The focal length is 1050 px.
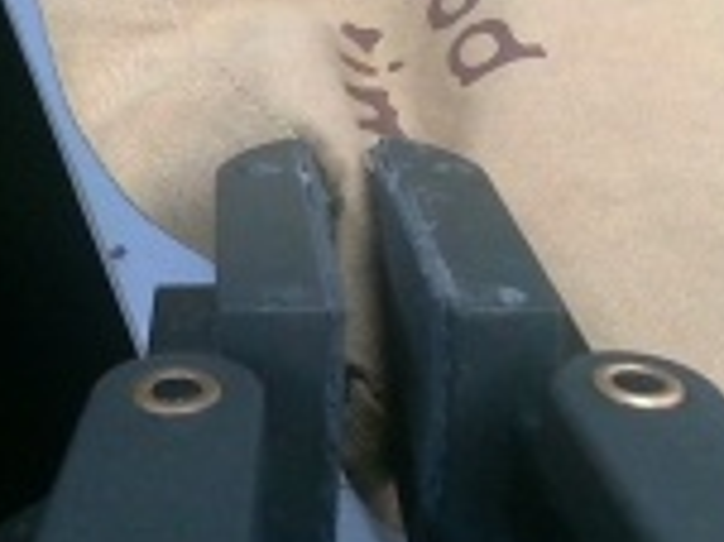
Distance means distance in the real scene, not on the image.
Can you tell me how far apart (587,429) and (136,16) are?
0.105 metres

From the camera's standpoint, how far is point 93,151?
13.9 centimetres

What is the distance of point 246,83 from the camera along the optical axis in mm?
139

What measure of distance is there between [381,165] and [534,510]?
0.146 ft

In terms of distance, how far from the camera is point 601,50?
0.499 ft

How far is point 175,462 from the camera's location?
0.222 ft

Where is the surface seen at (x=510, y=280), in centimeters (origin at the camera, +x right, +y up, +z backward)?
(1.1, -0.1, -8.4)

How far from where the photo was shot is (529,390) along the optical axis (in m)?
0.081

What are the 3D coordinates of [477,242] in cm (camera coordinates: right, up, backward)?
(1.0, 0.3, -9.1)

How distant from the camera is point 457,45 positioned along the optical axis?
0.149m

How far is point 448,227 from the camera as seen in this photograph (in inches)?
3.70

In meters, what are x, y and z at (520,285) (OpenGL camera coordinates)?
(0.012, -0.001, -0.084)

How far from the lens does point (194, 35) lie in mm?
149

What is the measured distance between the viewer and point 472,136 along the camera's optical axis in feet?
0.458

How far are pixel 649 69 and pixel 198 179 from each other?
0.067 meters
